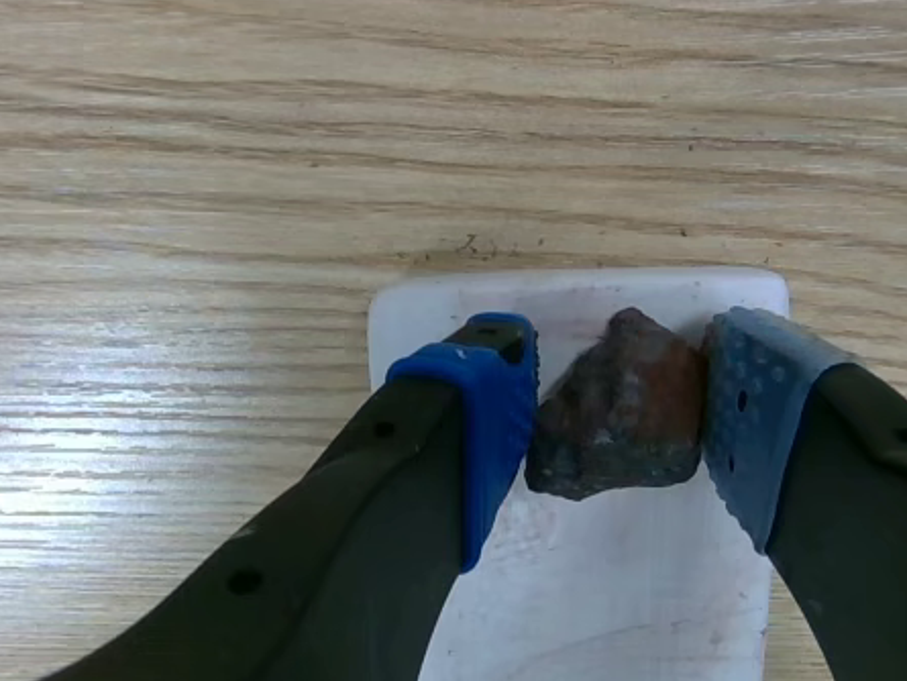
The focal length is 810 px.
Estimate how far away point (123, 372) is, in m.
0.135
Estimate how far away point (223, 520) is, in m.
0.145
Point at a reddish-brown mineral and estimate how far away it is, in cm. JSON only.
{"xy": [618, 423], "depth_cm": 12.9}
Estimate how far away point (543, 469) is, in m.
0.133
